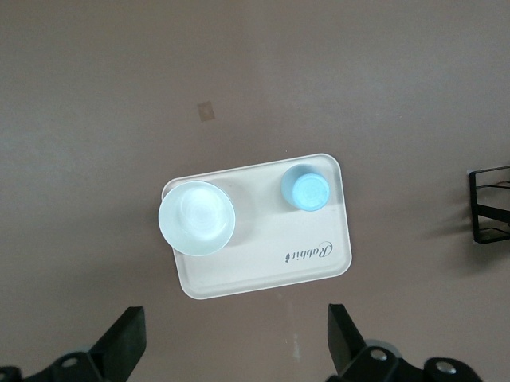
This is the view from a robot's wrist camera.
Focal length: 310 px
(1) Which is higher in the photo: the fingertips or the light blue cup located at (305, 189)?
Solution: In the photo, the light blue cup located at (305, 189) appears higher than the fingertips.
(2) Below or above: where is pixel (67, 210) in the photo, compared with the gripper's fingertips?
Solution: In the photo, pixel (67, 210) is above the gripper's fingertips.
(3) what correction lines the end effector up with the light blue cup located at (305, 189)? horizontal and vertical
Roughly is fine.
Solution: Relative to where the gripper currently aims, the light blue cup located at (305, 189) lies 78 mm to the right and 46 mm up.
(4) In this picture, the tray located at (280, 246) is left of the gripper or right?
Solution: Measured against the claw, the tray located at (280, 246) lies right.
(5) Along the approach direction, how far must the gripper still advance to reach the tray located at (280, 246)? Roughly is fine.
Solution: The gripper's remaining advance to be level with the tray located at (280, 246) is 380 mm.
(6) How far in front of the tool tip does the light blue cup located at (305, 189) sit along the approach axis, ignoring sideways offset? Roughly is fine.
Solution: Depth-wise, along the approach, the light blue cup located at (305, 189) lies in front of the fingers by 282 mm.
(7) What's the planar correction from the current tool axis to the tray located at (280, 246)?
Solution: Aligning the claw with the tray located at (280, 246) in gripper coordinates takes 51 mm to the right and 63 mm down.
